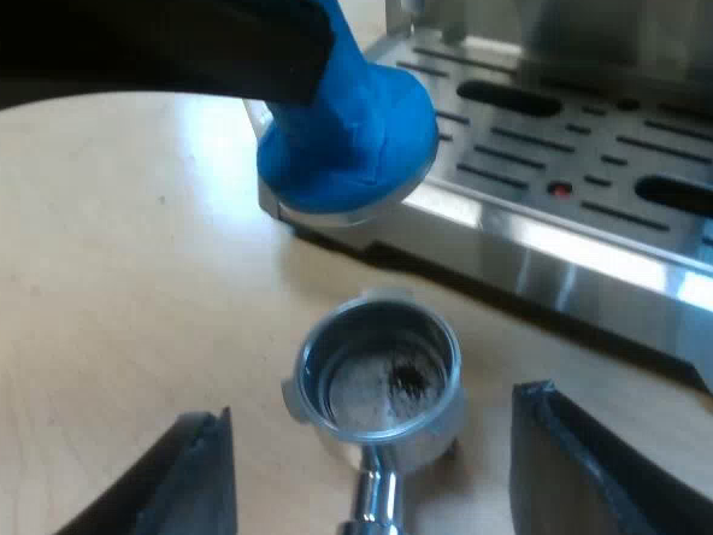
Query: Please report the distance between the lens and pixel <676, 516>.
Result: Close to 7.5 centimetres.
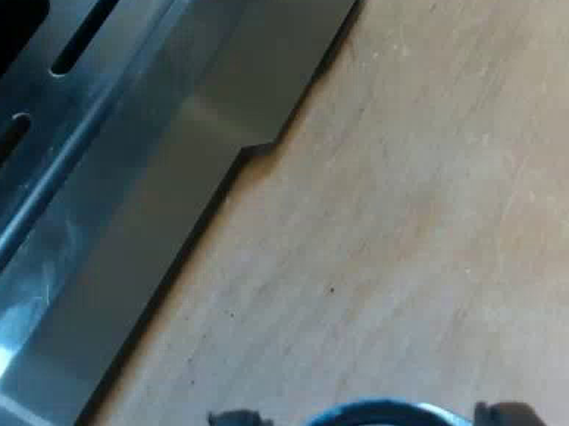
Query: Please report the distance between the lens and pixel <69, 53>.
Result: Close to 21.5 centimetres.
